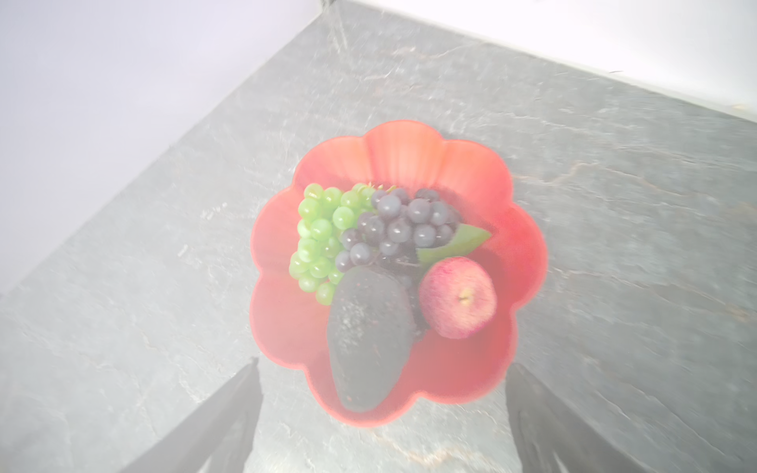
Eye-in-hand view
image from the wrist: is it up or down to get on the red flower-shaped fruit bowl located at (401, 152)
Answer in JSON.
{"result": "up"}
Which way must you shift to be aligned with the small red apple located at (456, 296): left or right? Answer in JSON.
{"result": "right"}
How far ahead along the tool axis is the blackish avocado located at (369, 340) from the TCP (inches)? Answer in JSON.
{"result_in": 2.0}
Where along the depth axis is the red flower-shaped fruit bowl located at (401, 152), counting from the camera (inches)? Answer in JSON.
{"result_in": 11.4}
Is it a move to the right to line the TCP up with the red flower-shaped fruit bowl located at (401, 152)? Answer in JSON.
{"result": true}
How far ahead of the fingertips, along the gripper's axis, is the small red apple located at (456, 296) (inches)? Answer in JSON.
{"result_in": 3.3}
